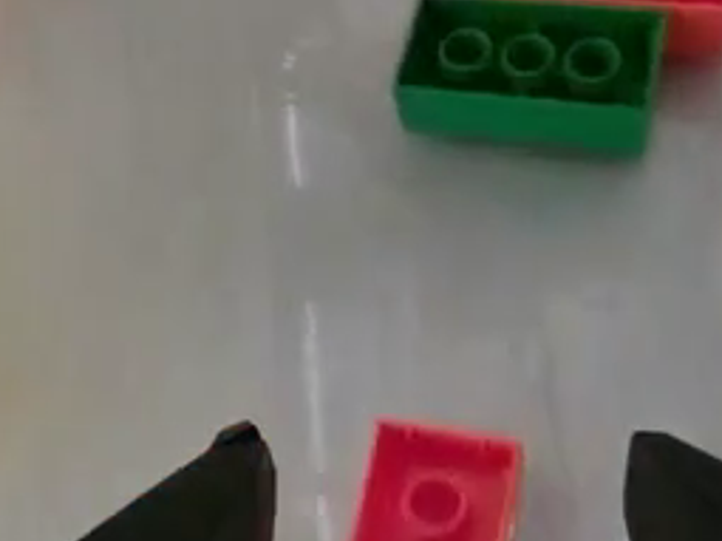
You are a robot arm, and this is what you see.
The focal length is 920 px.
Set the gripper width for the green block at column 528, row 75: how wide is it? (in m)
0.036 m
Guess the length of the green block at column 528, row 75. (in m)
0.063 m
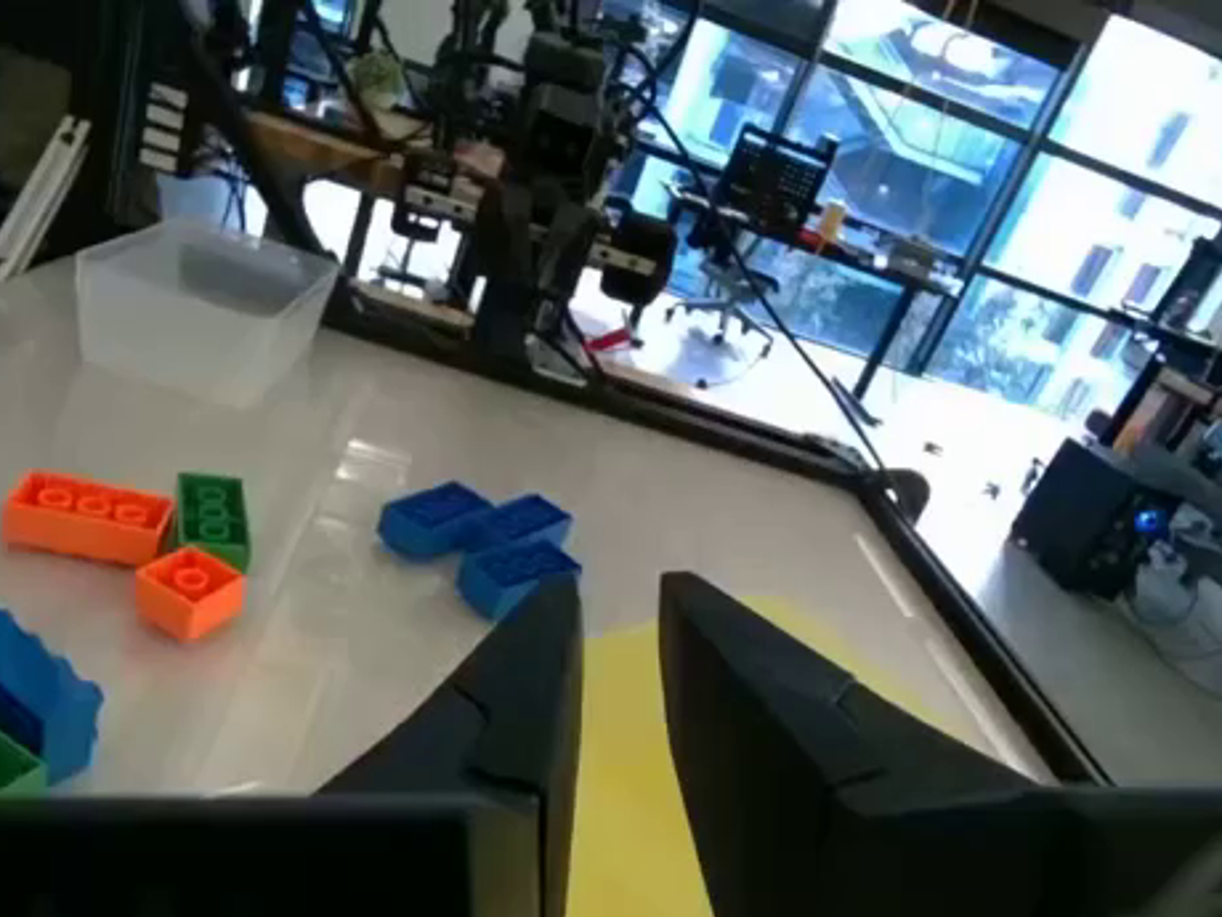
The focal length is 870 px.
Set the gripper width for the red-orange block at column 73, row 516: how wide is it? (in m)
0.034 m
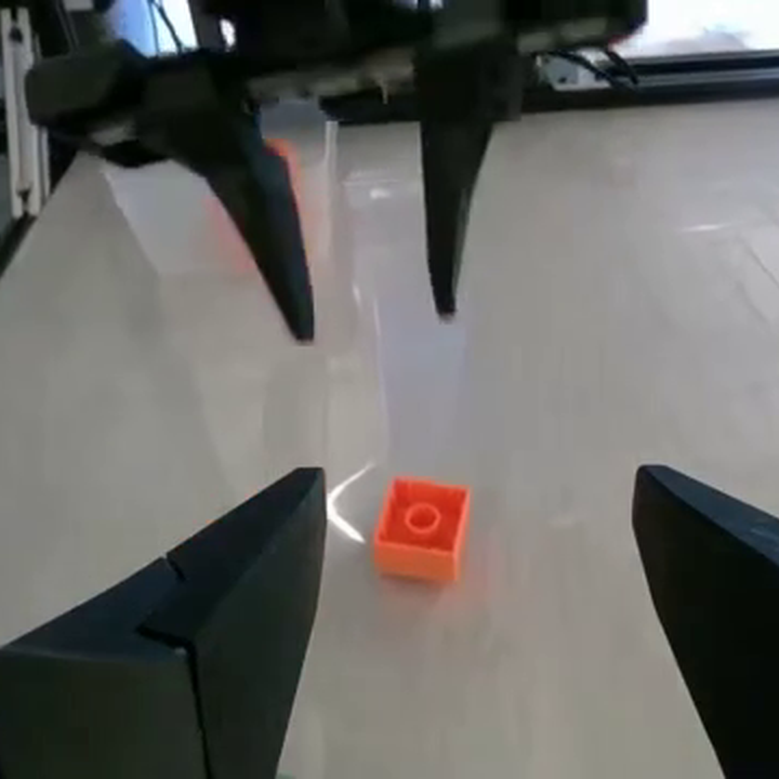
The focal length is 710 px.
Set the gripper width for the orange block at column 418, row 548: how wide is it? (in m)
0.032 m
